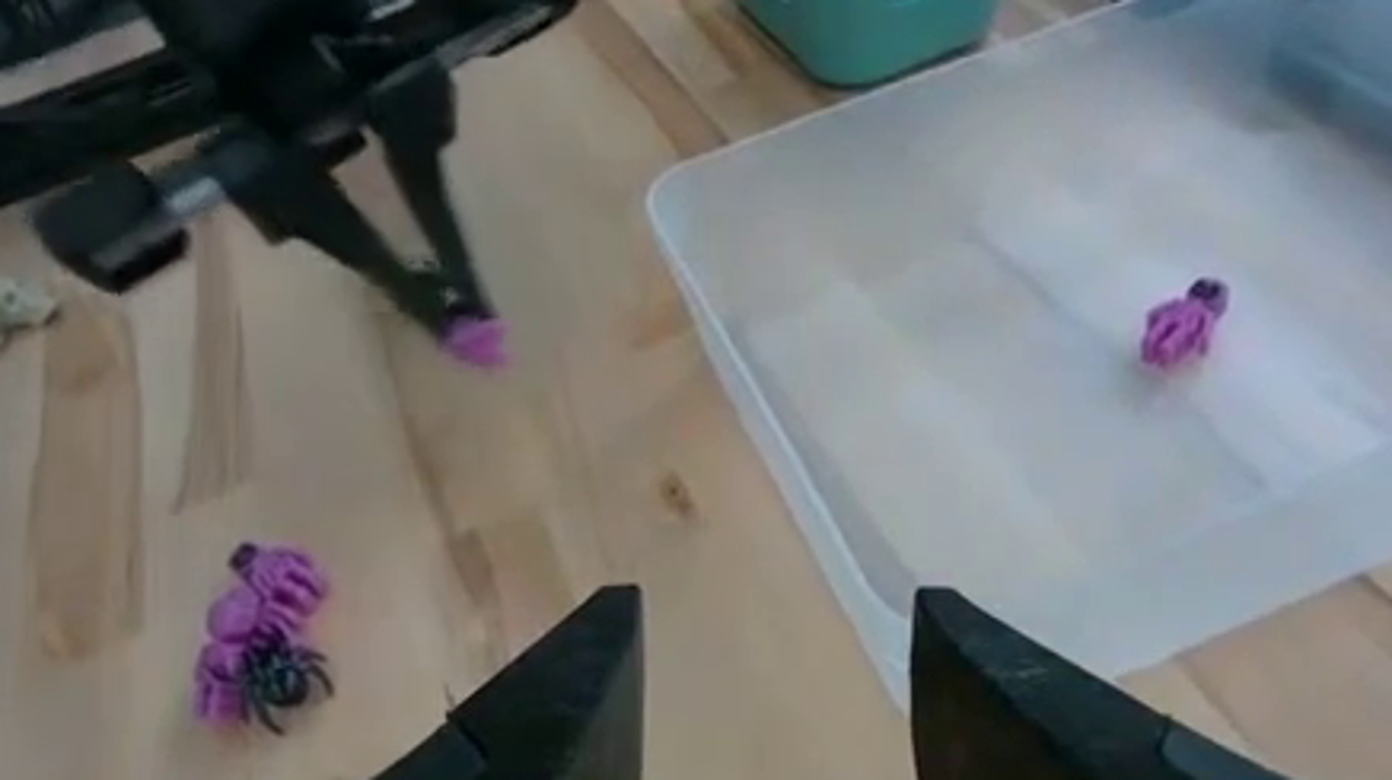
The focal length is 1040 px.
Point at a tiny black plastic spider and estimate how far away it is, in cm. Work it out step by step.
Position in the image: (281, 666)
Endpoints: (246, 704), (312, 650)
Apparent span = sqrt((312 - 246)^2 + (704 - 650)^2) = 85 px
Real span ≈ 2.3 cm
Distance = focal length * real span / apparent span = 1040 * 2.3 / 85 = 28.1 cm
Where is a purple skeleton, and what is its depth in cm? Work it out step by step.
Position in the image: (1183, 319)
Endpoints: (1140, 355), (1229, 299)
Apparent span = sqrt((1229 - 1140)^2 + (355 - 299)^2) = 105 px
Real span ≈ 3.3 cm
Distance = focal length * real span / apparent span = 1040 * 3.3 / 105 = 32.7 cm
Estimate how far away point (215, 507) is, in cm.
36.0
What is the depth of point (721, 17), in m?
0.515
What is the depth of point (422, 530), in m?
0.334
